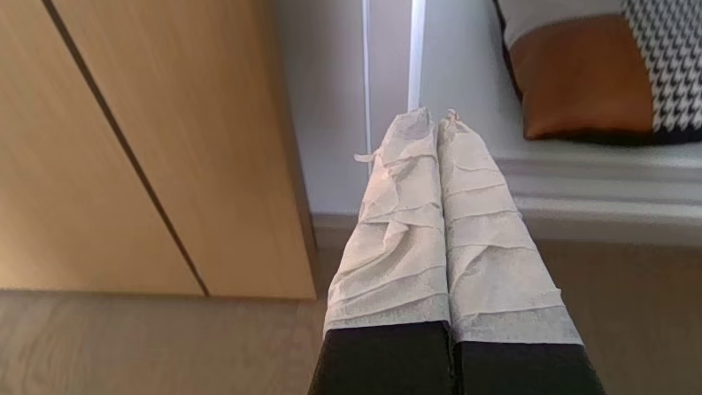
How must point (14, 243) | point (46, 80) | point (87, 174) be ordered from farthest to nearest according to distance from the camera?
point (14, 243) > point (87, 174) > point (46, 80)

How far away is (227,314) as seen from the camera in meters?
0.865

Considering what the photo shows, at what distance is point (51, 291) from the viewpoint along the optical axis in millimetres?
899

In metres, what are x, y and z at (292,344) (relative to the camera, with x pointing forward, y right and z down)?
(0.841, -0.083, 0.208)

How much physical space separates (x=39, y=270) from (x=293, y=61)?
494 mm

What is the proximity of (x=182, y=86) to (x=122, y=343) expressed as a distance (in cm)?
49.1

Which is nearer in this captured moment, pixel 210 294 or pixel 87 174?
pixel 87 174

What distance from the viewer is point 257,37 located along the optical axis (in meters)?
0.456

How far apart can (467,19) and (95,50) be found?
2.567ft

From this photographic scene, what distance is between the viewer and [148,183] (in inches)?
24.97

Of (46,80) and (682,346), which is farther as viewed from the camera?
(682,346)

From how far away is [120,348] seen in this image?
0.842m

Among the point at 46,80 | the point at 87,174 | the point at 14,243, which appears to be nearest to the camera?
the point at 46,80

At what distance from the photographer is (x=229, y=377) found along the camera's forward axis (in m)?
0.814

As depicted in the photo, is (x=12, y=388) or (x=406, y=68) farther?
(x=12, y=388)

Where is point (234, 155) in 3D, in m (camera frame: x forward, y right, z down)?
(0.582, -0.117, -0.043)

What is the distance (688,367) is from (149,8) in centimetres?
81.2

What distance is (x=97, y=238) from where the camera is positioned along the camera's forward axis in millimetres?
744

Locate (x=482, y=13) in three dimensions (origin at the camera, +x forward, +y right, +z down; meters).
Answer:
(1.093, 0.256, -0.359)

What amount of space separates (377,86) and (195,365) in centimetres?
46.5

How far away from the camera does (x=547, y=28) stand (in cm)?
91.6

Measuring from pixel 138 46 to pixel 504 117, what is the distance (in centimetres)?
65.5

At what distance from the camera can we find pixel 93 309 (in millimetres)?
879
